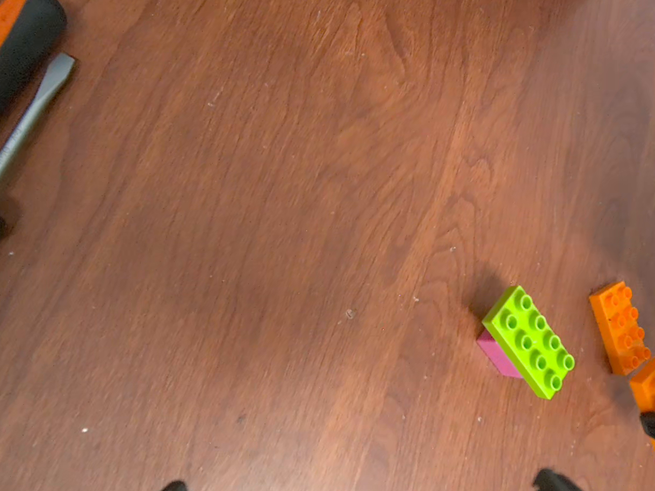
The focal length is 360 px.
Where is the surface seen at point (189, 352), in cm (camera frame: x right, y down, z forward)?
(-6.7, 5.1, 18.4)

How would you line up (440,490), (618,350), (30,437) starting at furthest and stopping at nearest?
(618,350) > (440,490) > (30,437)

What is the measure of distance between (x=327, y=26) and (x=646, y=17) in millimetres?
331

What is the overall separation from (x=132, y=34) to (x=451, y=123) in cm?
18.8

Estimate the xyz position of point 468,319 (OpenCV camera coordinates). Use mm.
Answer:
(95, 47, 227)

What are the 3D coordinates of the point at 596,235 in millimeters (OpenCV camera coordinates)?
(219, -8, 271)

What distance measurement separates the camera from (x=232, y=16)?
0.726ft

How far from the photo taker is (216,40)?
217mm

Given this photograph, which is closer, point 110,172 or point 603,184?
point 110,172

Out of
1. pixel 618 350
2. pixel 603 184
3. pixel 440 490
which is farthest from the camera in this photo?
pixel 603 184

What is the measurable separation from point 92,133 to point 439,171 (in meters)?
0.192

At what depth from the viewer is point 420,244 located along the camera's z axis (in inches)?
8.97

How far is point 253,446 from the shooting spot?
183mm

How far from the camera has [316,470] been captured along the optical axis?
188mm

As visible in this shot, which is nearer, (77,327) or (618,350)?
(77,327)

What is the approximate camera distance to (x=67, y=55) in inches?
7.67

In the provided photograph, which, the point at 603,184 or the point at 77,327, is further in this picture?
the point at 603,184

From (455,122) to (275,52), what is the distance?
12.3 centimetres

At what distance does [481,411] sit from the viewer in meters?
0.218

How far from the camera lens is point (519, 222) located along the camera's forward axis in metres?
0.252

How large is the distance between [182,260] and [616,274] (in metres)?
0.319

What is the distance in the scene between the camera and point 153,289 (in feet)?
0.609

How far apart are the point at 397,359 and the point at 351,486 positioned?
0.233 ft
